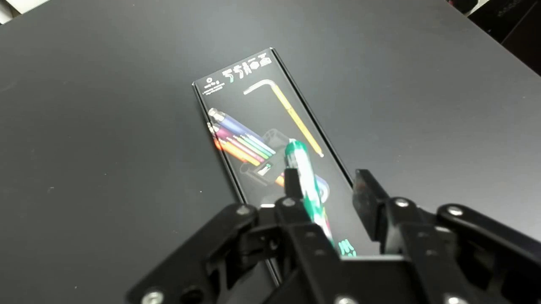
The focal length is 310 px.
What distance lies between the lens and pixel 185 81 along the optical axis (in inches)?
14.47

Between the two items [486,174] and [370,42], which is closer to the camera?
[486,174]

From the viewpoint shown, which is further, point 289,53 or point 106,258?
point 289,53

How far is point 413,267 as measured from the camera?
85 millimetres

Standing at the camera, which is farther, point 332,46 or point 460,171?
point 332,46

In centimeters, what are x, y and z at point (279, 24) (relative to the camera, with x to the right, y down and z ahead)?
(0.9, -15.9, 38.3)

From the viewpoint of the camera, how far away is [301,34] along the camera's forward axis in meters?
0.37

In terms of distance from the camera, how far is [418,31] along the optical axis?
13.99 inches

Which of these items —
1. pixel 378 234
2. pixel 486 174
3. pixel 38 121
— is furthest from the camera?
pixel 38 121

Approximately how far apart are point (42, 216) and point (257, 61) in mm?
278

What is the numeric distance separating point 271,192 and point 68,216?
21.8 centimetres

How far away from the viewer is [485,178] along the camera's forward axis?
288 millimetres

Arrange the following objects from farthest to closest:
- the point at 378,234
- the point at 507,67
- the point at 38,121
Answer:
the point at 38,121
the point at 507,67
the point at 378,234

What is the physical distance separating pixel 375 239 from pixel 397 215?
0.091ft

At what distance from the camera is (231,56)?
37.3 centimetres

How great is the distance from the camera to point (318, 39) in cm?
36.7

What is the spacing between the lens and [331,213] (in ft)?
0.85

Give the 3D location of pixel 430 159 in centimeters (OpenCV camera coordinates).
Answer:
(15.3, 0.6, 30.0)

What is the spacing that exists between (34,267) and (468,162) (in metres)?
0.43

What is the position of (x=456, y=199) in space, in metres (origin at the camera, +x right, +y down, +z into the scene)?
(0.168, 0.042, 0.284)

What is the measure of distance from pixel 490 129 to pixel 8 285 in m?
0.49

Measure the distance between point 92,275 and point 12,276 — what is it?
0.08 m

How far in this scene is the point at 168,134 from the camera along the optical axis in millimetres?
344
